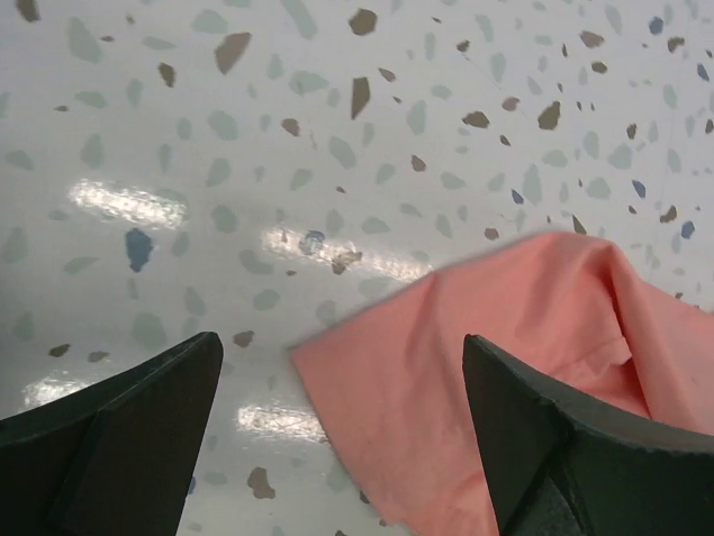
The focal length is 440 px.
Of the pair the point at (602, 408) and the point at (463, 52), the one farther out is the point at (463, 52).
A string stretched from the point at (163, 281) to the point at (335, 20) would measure eighteen centimetres.
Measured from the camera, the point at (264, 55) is twenty-four centimetres away.
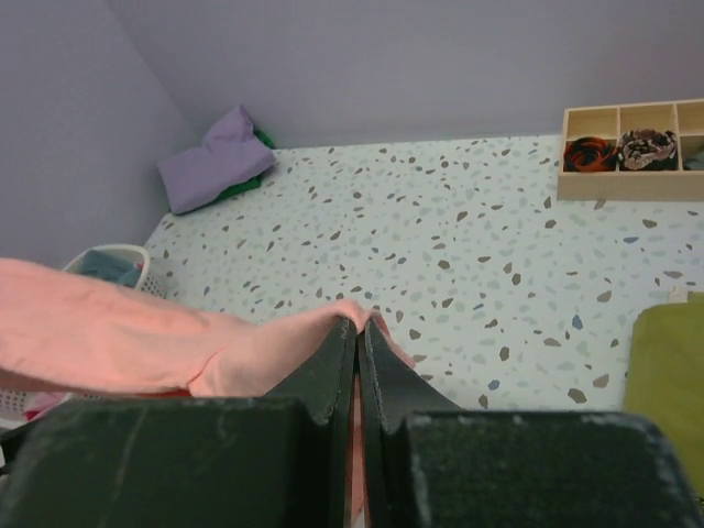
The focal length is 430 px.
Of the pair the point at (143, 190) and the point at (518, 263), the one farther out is the point at (143, 190).
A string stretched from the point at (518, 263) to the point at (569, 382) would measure nineteen centimetres.
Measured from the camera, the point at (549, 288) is sixty centimetres away.
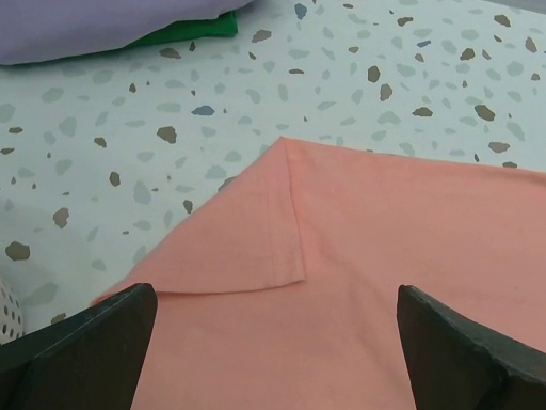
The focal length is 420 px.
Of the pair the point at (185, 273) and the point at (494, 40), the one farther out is the point at (494, 40).
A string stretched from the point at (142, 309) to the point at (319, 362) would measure nineteen centimetres.
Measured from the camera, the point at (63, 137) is thirty-six centimetres away.
